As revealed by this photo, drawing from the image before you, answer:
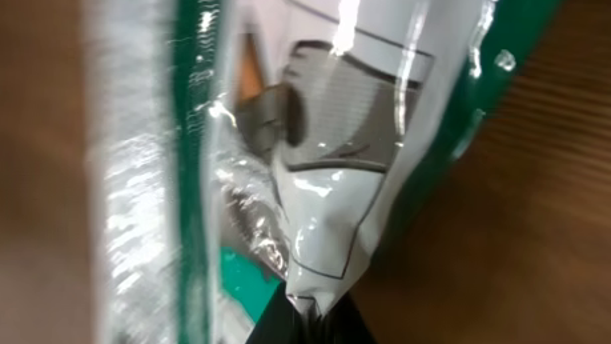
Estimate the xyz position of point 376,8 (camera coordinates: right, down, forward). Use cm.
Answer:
(1.7, -3.8, 9.8)

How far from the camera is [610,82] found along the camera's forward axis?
0.285 ft

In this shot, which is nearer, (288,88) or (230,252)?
(288,88)

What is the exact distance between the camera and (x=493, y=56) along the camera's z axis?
9.3cm

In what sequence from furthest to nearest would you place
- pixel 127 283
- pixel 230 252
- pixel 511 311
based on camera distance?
pixel 127 283 > pixel 230 252 > pixel 511 311

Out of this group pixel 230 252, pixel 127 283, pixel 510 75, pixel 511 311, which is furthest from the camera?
pixel 127 283

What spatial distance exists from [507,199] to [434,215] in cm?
1.9

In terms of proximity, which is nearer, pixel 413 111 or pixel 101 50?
pixel 413 111

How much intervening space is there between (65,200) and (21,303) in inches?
4.53

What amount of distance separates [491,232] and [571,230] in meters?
0.018

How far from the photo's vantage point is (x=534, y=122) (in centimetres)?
9.6

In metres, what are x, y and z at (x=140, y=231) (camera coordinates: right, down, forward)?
(-0.069, 0.025, 0.183)

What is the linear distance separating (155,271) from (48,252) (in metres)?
0.092

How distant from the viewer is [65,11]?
167 millimetres

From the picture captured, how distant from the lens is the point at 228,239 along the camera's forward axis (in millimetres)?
152

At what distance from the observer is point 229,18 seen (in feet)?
0.409

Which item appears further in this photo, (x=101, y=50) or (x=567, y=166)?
(x=101, y=50)

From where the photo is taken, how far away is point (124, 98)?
0.164 meters

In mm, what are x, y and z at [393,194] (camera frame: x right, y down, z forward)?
(22, 5, 109)

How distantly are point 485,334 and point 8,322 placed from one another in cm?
31.3

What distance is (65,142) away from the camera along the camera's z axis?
0.642 ft

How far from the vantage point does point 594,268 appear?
0.331 feet
